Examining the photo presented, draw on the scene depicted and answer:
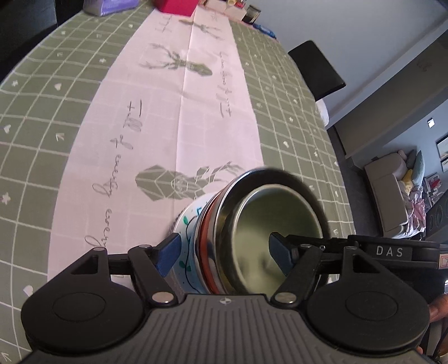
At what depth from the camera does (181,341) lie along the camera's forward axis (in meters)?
0.04

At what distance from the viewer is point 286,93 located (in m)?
0.55

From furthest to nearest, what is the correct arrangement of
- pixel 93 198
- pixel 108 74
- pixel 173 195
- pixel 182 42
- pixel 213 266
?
pixel 182 42
pixel 108 74
pixel 173 195
pixel 93 198
pixel 213 266

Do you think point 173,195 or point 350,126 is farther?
point 350,126

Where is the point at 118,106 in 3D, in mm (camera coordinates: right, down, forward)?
(-156, -119, 264)

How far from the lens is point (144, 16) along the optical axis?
41.5 centimetres

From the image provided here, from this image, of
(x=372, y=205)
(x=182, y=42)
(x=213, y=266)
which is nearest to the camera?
(x=213, y=266)

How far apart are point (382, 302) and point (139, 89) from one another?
373 mm

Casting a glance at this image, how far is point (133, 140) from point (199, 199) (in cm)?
12.1

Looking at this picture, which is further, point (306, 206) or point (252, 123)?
point (252, 123)

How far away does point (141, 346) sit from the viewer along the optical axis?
0.04 metres

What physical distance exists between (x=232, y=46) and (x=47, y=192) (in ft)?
2.00

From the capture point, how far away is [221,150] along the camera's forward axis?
1.057 ft

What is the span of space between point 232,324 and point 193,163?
9.91 inches

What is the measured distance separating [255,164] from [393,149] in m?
2.60

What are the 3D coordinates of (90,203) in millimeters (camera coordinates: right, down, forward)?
(-148, 18, 196)

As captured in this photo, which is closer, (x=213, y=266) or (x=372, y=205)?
(x=213, y=266)

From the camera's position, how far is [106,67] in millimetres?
280

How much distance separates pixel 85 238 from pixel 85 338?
0.589ft

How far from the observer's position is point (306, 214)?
17.5 cm

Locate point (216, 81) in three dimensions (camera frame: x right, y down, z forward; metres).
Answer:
(-0.017, -0.223, 0.403)

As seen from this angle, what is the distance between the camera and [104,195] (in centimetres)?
20.8

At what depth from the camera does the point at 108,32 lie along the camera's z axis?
32.2 centimetres
